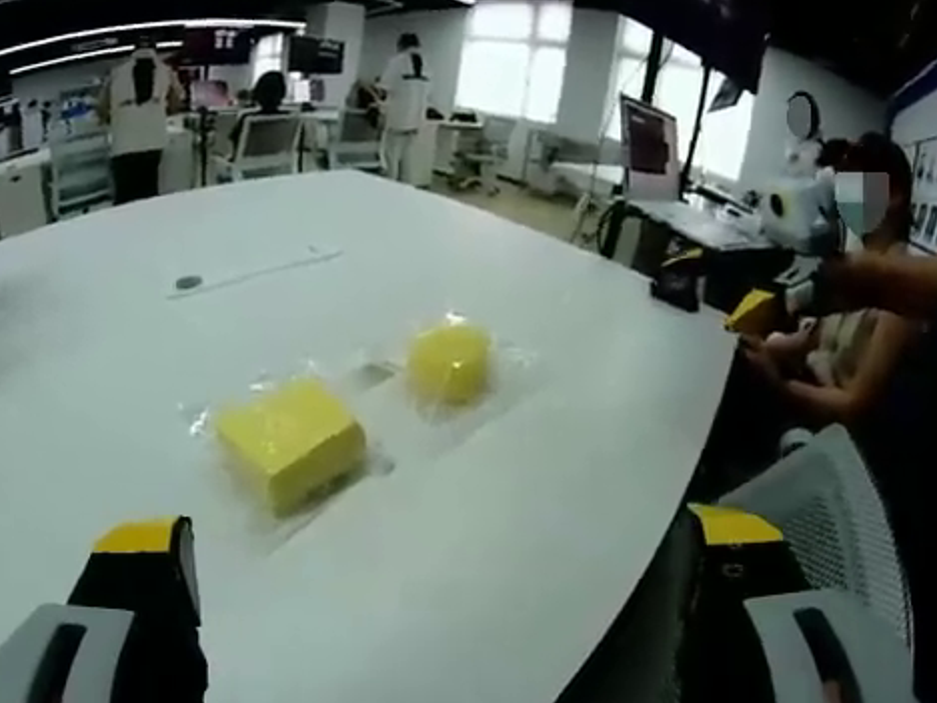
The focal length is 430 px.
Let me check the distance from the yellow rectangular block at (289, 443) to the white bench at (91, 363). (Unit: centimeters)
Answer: 28.0
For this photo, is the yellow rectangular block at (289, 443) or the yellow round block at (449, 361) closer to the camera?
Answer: yellow rectangular block
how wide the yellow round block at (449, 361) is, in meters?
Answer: 0.079
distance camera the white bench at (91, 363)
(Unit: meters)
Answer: 0.334
